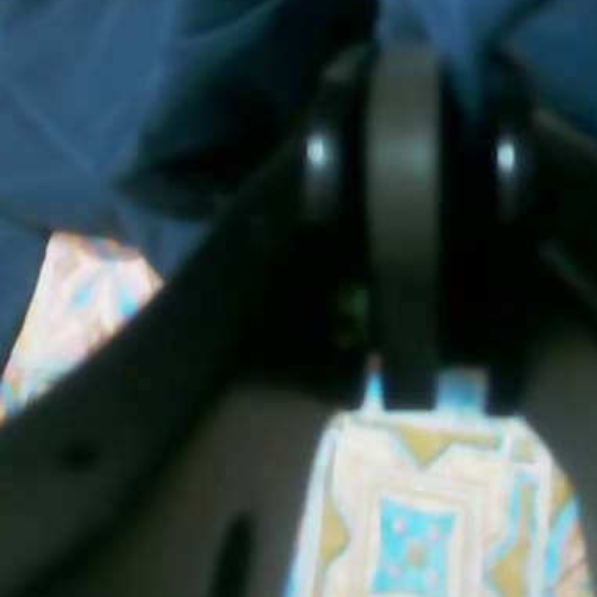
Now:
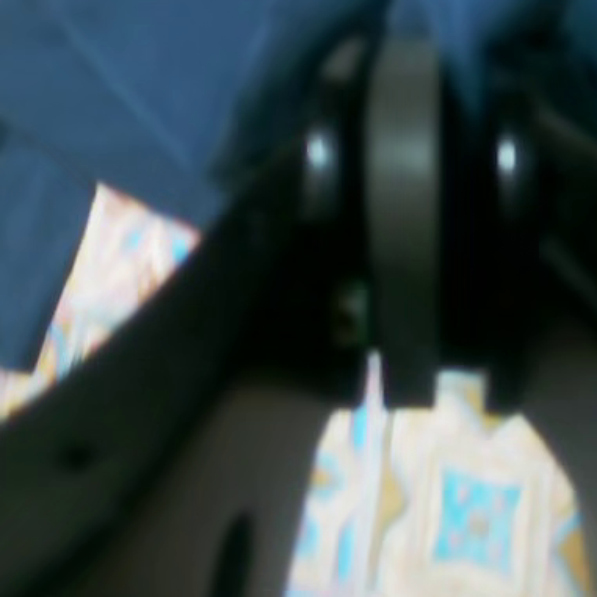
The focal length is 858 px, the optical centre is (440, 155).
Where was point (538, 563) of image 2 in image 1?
[472, 589]
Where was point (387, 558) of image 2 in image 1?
out of view
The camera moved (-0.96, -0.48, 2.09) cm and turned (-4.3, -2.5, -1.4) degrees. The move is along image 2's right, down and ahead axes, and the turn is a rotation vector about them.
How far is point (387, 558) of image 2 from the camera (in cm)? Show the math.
Match in image 1: out of view, so can't triangulate
Depth ≈ 27.8 cm
